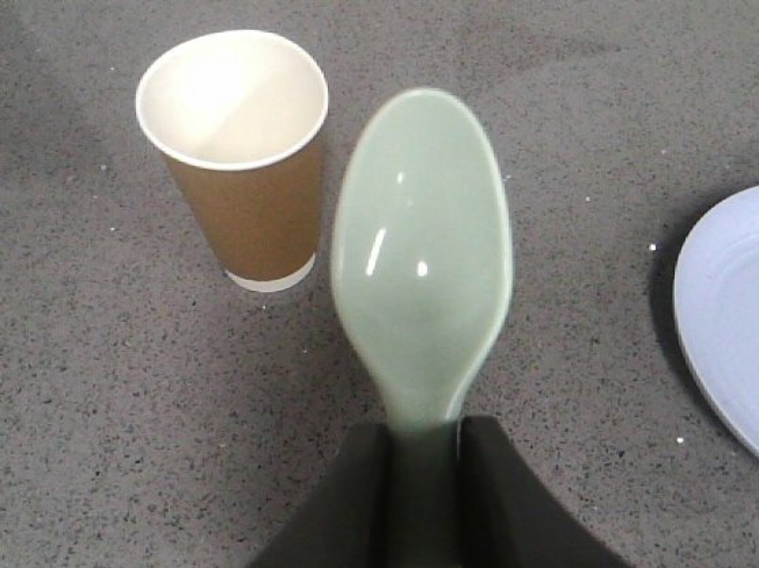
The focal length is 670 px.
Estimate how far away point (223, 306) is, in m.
0.401
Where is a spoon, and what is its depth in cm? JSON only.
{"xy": [422, 268], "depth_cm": 12.5}
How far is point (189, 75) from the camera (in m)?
0.336
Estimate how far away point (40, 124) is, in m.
0.466
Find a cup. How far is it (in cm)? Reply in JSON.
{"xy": [231, 105], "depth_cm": 35.6}
